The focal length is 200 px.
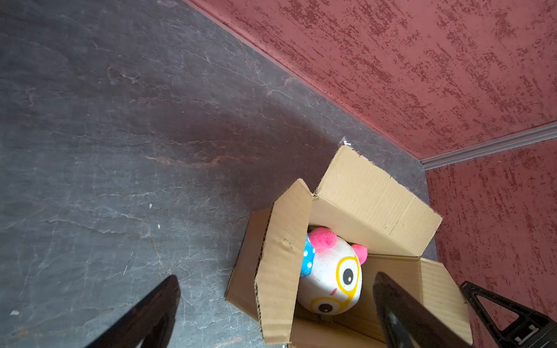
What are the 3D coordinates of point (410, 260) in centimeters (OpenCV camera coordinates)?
(20.4, 12.5, 30.7)

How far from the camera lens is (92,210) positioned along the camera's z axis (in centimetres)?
23.9

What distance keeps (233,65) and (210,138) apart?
6.59 inches

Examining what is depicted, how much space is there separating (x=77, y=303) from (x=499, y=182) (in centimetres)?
105.3

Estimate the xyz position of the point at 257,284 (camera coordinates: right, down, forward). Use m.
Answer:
(-0.015, 0.072, 0.137)

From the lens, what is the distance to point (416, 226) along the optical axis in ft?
0.956

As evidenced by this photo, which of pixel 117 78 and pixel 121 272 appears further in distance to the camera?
pixel 117 78

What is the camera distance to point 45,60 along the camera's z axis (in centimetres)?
24.7

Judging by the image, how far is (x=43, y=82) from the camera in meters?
0.241

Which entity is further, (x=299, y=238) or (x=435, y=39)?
(x=435, y=39)

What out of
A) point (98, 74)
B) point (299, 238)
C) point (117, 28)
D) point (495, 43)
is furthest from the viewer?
point (495, 43)

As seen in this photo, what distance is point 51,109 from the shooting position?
240 mm

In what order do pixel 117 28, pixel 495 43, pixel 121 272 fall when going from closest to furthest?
pixel 121 272
pixel 117 28
pixel 495 43

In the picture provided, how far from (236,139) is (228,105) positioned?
65mm

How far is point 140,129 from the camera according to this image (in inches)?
11.32

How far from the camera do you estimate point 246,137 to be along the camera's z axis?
0.382 m

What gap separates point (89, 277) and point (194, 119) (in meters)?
0.239

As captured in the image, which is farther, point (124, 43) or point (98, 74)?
point (124, 43)

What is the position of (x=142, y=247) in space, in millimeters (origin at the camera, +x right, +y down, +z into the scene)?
(-179, 91, 257)

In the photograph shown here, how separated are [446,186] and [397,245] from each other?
0.684m

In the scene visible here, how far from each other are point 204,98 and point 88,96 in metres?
0.156

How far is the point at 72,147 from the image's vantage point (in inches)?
9.52

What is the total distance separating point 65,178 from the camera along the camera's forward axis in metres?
0.232
